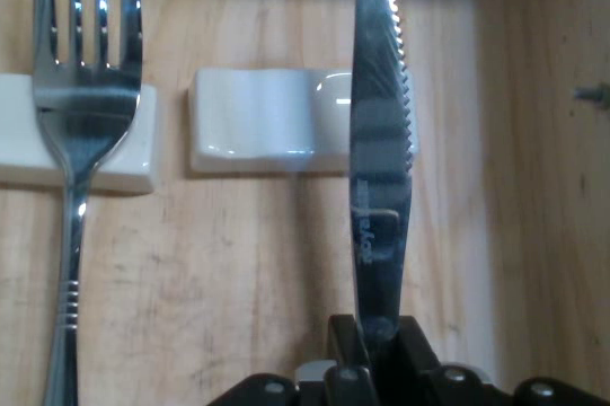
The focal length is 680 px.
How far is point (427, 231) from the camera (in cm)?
23.9
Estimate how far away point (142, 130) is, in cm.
22.1
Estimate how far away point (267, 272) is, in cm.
22.9
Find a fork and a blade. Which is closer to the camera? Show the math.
Fork: pixel (85, 103), depth ≈ 21.4 cm
Blade: pixel (380, 159), depth ≈ 17.1 cm
Depths: 17.1 < 21.4
Closer to the camera: blade
